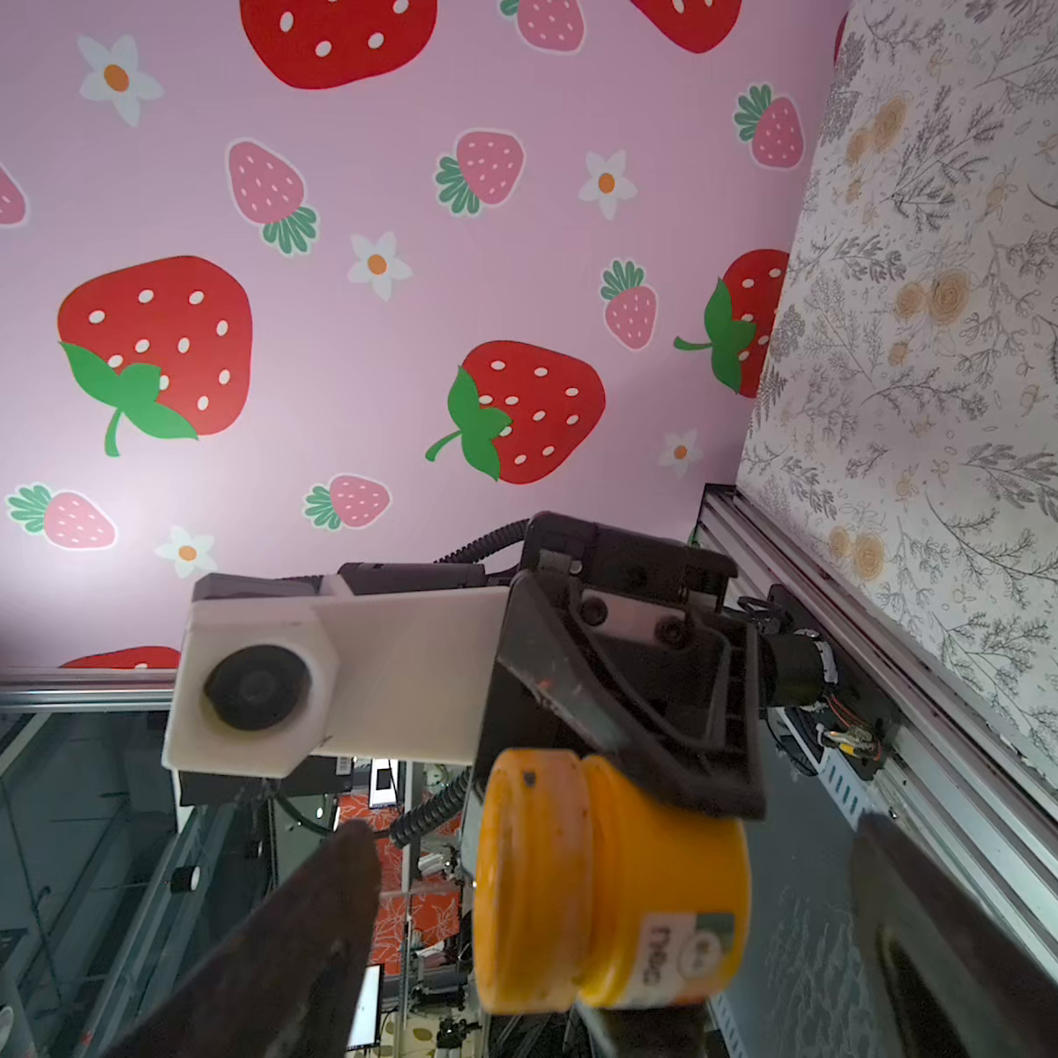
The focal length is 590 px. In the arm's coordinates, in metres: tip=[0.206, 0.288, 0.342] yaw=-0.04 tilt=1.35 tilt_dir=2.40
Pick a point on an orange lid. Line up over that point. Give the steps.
Orange lid: pixel (534, 880)
Spot straight below the gripper: (612, 857)
Offset right in the image ≈ 0.005 m, ignoring height (the point only appears left of the landing spot because of the viewpoint)
Offset up in the image ≈ -0.001 m
Image right, in the arm's axes = (cos(yaw), sin(yaw)) = (cos(-0.04), sin(-0.04)) = (0.999, -0.040)
Image up, in the arm's axes = (-sin(yaw), cos(yaw)) = (0.040, 0.999)
Move = offset right × image right + offset up × image up = 0.005 × (0.999, -0.040) + (-0.001) × (0.040, 0.999) = (0.005, -0.001) m
Goal = tip + move = (0.206, 0.288) + (0.005, -0.001) = (0.211, 0.287) m
Distance to move = √(0.005² + (-0.001)²) = 0.005 m
Already lined up (within 0.02 m)? 0.005 < 0.02, so yes
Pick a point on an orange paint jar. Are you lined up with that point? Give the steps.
Orange paint jar: pixel (674, 884)
Spot straight below the gripper: (612, 857)
Offset right in the image ≈ 0.007 m
Offset up in the image ≈ -0.003 m
Image right, in the arm's axes = (cos(yaw), sin(yaw)) = (cos(-0.04), sin(-0.04)) = (0.999, -0.040)
Image up, in the arm's axes = (-sin(yaw), cos(yaw)) = (0.040, 0.999)
Move = offset right × image right + offset up × image up = 0.007 × (0.999, -0.040) + (-0.003) × (0.040, 0.999) = (0.007, -0.003) m
Goal = tip + move = (0.206, 0.288) + (0.007, -0.003) = (0.213, 0.285) m
Distance to move = √(0.007² + (-0.003)²) = 0.008 m
Lined up (within 0.02 m)? 0.008 < 0.02, so yes
